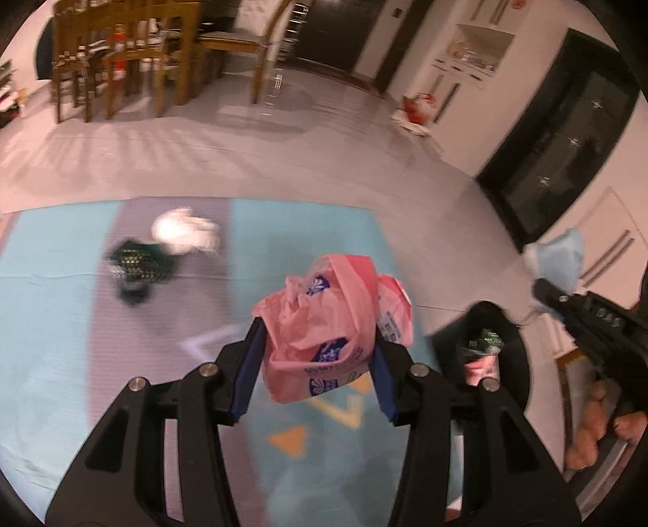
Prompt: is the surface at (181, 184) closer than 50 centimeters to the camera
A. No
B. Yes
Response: A

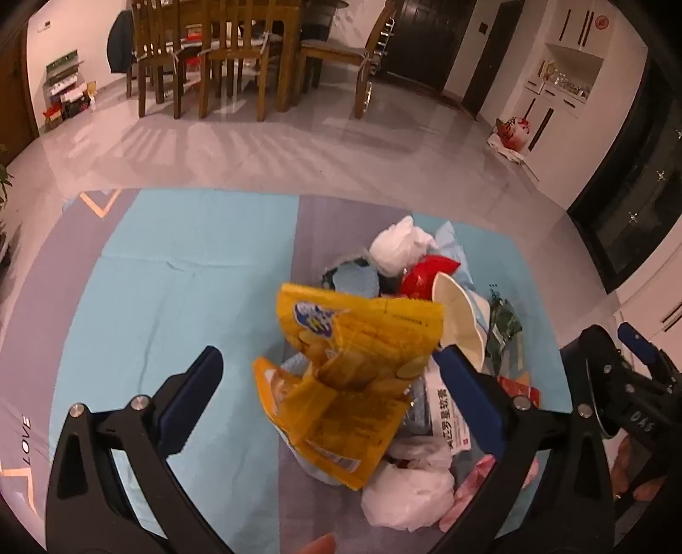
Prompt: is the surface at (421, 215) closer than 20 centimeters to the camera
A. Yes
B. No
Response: B

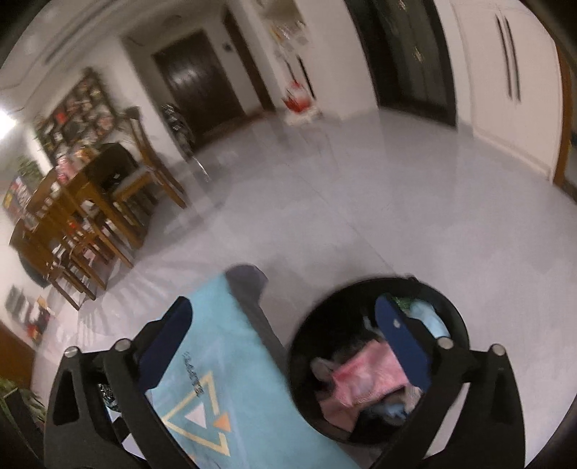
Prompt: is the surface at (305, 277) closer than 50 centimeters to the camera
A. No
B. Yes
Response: A

